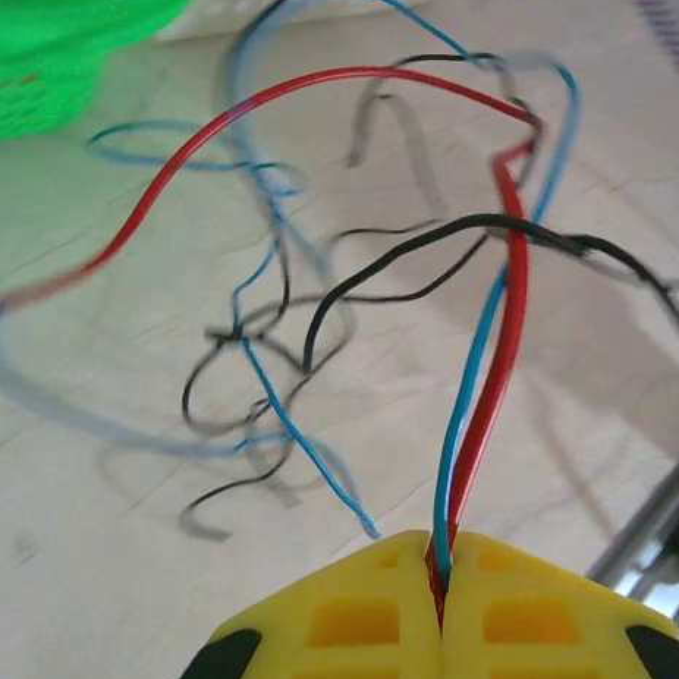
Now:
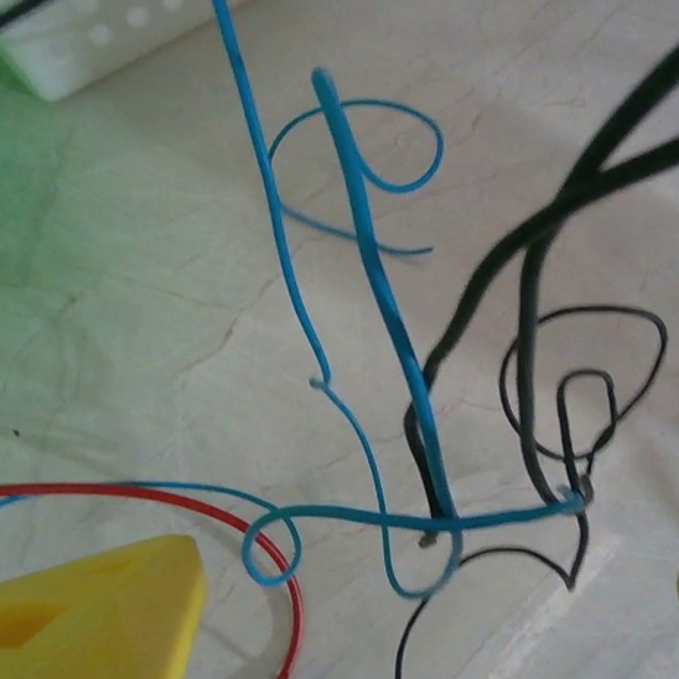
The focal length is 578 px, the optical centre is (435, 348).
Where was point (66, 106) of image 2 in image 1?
[166, 49]
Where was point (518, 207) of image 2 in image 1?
[469, 210]
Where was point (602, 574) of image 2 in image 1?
[498, 461]
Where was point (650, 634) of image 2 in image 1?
[525, 508]
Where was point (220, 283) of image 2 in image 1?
[261, 201]
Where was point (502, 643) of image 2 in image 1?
[427, 492]
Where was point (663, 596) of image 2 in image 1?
[536, 485]
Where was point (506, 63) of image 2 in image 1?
[472, 118]
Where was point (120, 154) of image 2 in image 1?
[201, 93]
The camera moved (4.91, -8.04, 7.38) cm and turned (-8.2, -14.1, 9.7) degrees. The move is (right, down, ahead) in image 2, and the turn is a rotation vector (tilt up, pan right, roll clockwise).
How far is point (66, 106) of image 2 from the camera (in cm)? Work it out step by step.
Match in image 1: (166, 49)
Lens distortion: small
With the camera's turn undone = (166, 49) rotated by (8.2, 14.1, -9.7) degrees = (258, 9)
Disparity in x = 258 - 66 = 192 px
Pixels from centre = 258 - 435 = -177 px
Depth = (focal length * move right - pixels from centre * move ahead) / disparity = (578 * 4.91 - (-177) * 7.38) / 192 = (2837.98 - (-1306.26)) / 192 = 4144.24 / 192 = 21.6 cm
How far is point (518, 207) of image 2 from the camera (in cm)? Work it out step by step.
Match in image 1: (469, 210)
Lens distortion: small
With the camera's turn undone = (469, 210) rotated by (8.2, 14.1, -9.7) degrees = (588, 94)
Disparity in y = 94 - 207 = -113 px
Pixels from centre = 94 - 348 = -254 px
Depth = (focal length * move down - pixels from centre * move ahead) / disparity = (578 * (-8.04) - (-254) * 7.38) / (-113) = (-4647.12 - (-1874.52)) / (-113) = -2772.6 / (-113) = 24.5 cm
